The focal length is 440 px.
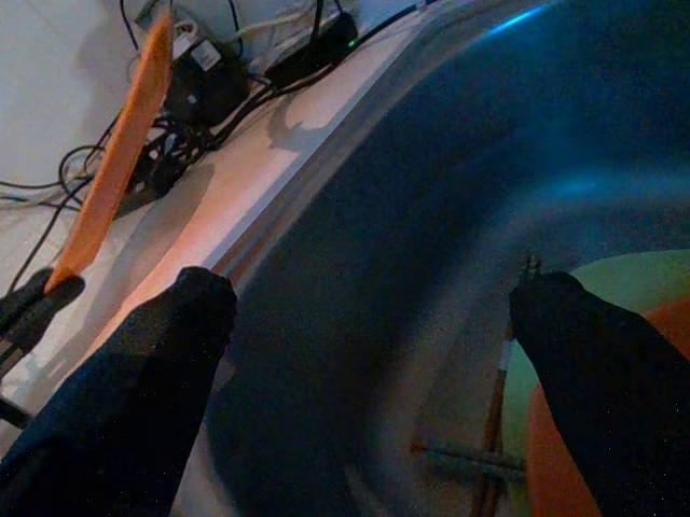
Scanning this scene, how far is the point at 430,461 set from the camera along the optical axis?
0.305 m

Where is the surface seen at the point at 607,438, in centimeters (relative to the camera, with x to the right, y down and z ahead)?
(4.0, 2.9, 6.5)

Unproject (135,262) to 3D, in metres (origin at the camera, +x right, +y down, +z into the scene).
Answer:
(-0.227, 0.010, 0.455)

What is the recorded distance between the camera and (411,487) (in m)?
0.294

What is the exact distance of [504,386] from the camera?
1.014 feet

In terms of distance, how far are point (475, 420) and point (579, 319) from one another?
0.256 m

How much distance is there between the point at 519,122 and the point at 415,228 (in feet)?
0.393

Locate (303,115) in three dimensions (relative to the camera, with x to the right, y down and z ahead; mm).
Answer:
(-46, -144, 447)

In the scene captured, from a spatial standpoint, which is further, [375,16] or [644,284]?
[375,16]

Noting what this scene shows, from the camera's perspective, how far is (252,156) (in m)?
0.449

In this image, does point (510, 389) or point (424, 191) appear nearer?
point (510, 389)

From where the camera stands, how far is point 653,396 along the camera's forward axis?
61 millimetres

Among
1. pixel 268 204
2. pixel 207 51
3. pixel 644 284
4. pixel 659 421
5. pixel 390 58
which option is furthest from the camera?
pixel 207 51

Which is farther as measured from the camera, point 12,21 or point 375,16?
point 12,21

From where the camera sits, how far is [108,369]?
6.3 centimetres

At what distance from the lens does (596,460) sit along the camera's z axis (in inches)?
2.63

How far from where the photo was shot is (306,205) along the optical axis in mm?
309

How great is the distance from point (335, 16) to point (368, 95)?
0.706 feet

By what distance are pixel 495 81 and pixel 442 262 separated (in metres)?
0.151

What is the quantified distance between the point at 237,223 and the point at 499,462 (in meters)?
0.256

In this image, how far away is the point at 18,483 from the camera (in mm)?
50

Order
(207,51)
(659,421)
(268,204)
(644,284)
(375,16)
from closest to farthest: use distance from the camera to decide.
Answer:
(659,421) → (644,284) → (268,204) → (375,16) → (207,51)

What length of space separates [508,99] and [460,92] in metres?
0.038
